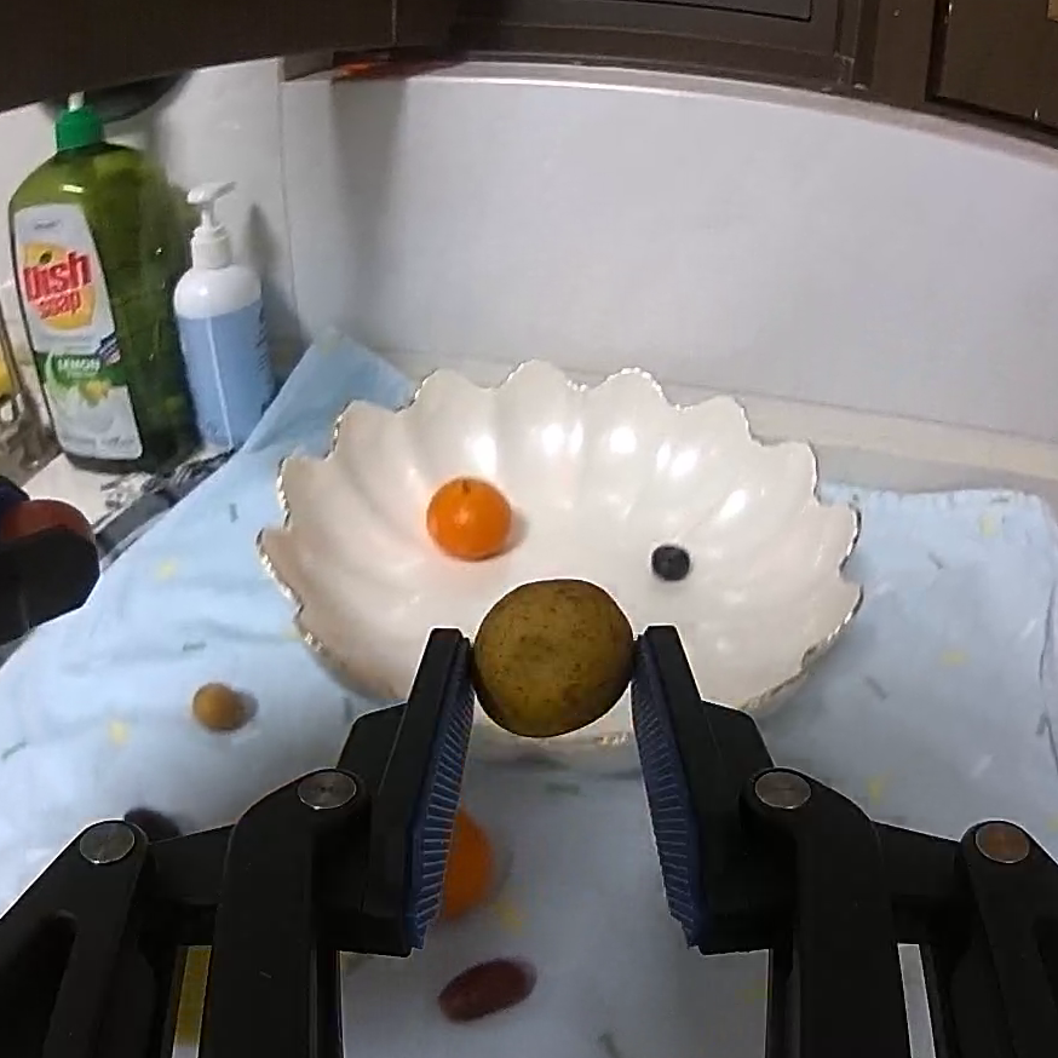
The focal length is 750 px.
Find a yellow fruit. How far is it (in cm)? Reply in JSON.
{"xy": [557, 643], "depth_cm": 11.1}
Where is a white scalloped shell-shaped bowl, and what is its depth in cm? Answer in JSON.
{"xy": [604, 473], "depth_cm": 45.5}
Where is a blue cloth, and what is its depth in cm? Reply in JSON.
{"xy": [954, 703], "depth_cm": 32.3}
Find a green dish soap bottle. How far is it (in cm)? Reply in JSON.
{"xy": [101, 256], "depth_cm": 38.4}
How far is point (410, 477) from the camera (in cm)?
43.3
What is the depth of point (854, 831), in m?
0.065
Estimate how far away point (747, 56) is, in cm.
47.2
